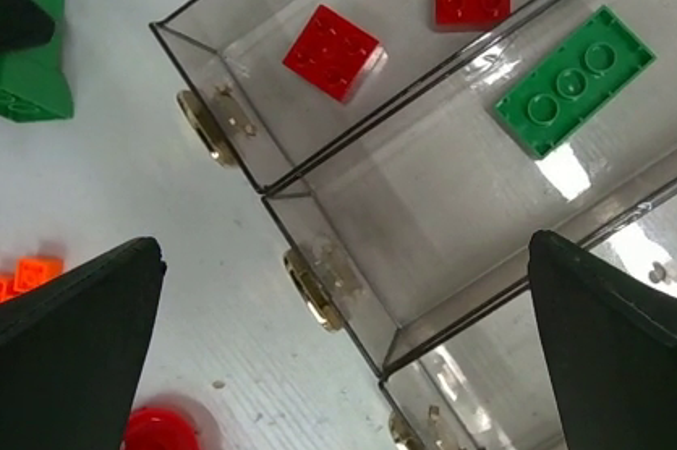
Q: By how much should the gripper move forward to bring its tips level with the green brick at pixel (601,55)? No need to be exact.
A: 13cm
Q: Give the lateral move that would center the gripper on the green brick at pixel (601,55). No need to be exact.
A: Right 11cm
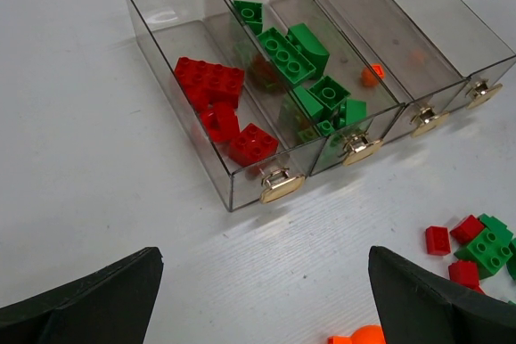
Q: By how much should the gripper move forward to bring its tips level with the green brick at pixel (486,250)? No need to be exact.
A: 8cm
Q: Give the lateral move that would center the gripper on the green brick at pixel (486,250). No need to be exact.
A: Right 19cm
